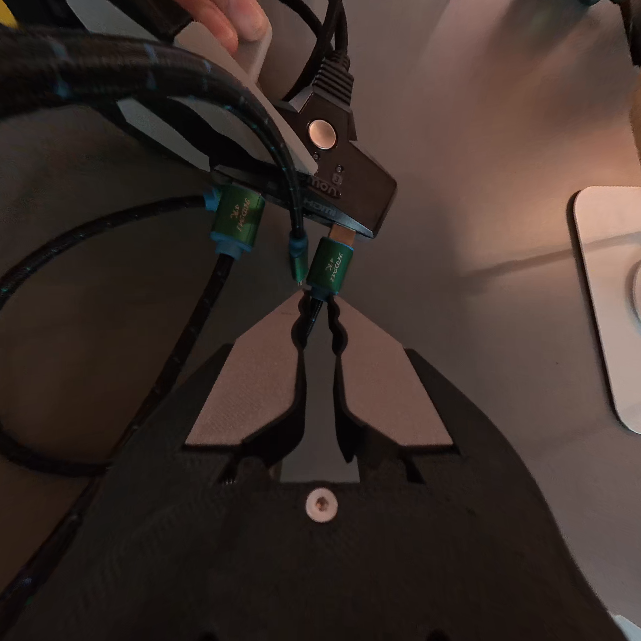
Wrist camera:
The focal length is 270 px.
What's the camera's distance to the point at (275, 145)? 90 mm
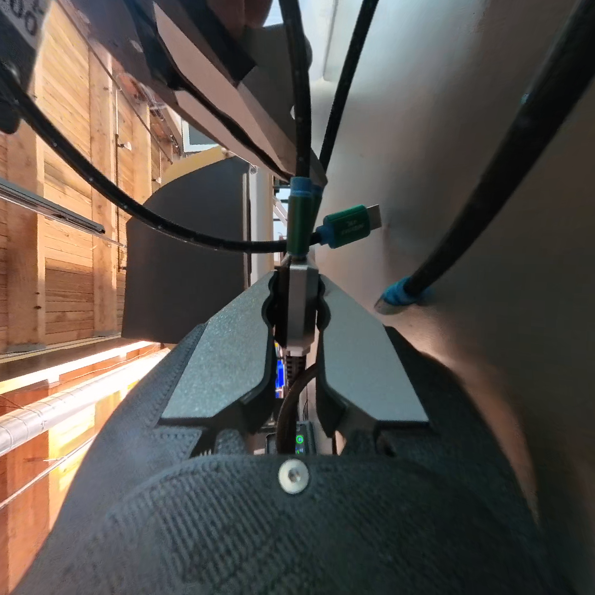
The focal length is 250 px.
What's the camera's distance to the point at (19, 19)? 114 mm
